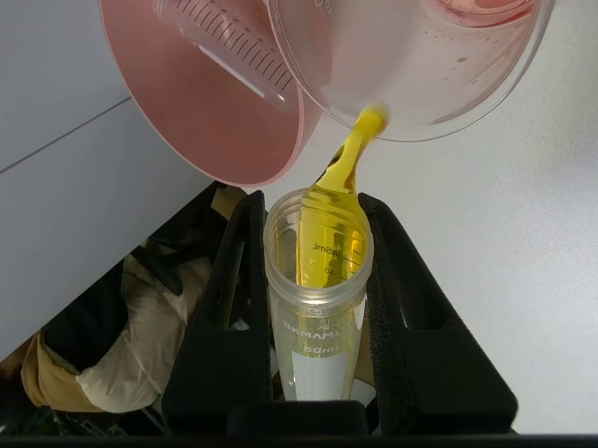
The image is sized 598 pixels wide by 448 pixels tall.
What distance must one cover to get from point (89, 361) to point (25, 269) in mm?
573

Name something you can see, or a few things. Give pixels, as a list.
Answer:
- yellow tube (317, 293)

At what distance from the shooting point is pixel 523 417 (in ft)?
1.212

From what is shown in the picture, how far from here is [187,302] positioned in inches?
41.38

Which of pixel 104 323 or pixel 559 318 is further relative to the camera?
pixel 104 323

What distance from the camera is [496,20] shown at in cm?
18.8

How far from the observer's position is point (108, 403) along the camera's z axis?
944 mm

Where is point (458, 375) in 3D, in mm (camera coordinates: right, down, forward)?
(27, 26, 71)

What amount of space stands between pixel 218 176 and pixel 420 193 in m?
0.138

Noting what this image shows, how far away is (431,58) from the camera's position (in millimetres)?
218

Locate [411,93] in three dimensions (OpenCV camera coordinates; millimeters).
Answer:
(65, -76, 237)

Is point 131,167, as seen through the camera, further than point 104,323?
No

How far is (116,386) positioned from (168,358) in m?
0.137

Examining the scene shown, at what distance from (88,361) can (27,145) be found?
30.49 inches

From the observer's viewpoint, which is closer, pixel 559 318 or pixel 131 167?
pixel 559 318

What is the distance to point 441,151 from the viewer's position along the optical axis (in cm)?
25.0

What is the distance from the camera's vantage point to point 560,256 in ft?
0.813

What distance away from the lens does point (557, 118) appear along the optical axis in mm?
202
